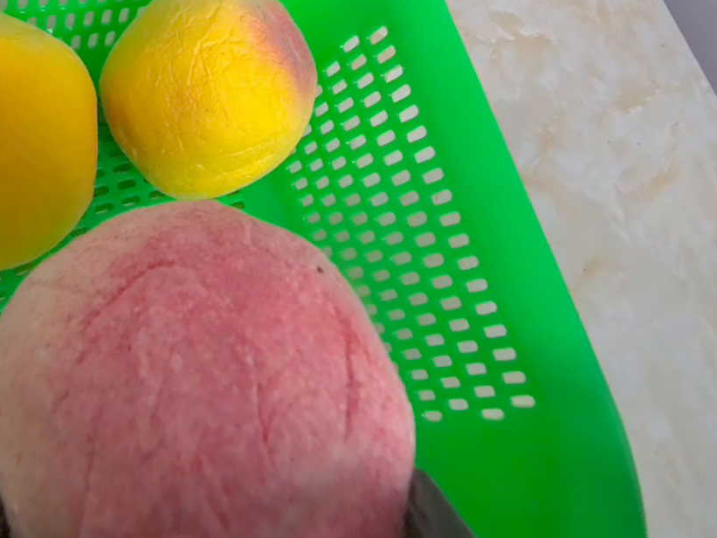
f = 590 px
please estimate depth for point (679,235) ~43.8 centimeters
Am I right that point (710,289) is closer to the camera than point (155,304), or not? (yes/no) no
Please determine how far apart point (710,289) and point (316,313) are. ~41.3 centimeters
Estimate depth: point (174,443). ~7.2 centimeters
